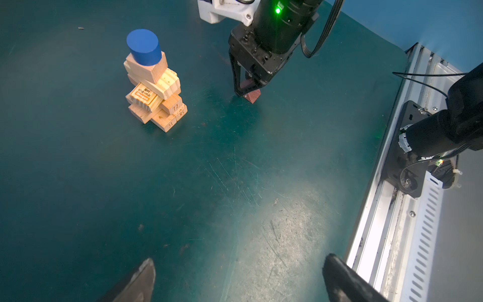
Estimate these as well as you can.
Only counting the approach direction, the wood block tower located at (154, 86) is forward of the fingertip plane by 15.5 cm.
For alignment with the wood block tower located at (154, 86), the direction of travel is left.
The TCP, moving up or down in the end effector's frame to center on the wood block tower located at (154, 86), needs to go 7.8 cm up.
